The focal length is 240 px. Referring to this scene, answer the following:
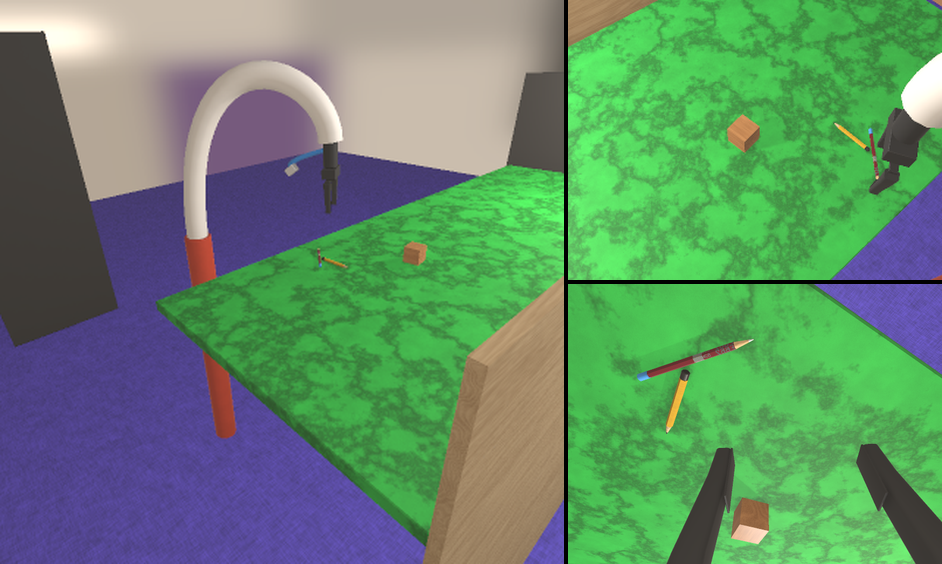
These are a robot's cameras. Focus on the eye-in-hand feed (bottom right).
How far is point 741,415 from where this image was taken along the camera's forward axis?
287 millimetres

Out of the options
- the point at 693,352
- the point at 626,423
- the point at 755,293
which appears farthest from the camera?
the point at 626,423

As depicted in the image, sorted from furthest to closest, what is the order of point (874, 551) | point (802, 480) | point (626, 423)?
point (874, 551)
point (802, 480)
point (626, 423)

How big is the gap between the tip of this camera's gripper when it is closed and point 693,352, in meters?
0.16

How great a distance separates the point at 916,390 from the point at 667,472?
34.3 centimetres

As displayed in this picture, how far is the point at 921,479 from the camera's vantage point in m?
0.34

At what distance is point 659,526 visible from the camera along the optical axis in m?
0.46

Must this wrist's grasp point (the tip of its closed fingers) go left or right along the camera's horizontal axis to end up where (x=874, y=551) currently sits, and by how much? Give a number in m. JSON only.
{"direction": "right", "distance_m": 0.222}

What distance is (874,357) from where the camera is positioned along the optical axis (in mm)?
235

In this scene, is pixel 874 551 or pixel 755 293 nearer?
pixel 755 293

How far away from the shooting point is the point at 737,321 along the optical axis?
0.720 ft

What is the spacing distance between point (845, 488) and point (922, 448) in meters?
0.12

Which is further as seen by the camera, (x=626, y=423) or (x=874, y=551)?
(x=874, y=551)

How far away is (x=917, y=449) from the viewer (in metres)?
0.31

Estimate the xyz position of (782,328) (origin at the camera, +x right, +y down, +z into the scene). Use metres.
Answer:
(0.025, -0.090, 0.222)

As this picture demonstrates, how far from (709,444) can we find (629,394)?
11.3 centimetres

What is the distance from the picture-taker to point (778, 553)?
51.2 cm

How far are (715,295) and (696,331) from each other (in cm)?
3.8

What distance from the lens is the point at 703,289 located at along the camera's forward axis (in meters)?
0.20

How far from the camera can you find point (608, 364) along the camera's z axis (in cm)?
25.2

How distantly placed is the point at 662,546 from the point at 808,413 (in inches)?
17.82

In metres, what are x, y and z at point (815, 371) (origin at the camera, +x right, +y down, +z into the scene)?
(0.063, -0.055, 0.247)

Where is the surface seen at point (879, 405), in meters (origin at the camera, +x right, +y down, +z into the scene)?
(0.141, -0.022, 0.269)

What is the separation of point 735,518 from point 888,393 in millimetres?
294

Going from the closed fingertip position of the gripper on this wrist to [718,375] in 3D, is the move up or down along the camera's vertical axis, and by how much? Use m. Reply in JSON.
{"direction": "up", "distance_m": 0.072}

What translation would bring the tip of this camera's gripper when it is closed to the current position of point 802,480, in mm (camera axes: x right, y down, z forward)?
(47, 65, 208)

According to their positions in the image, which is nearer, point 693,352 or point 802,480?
point 693,352
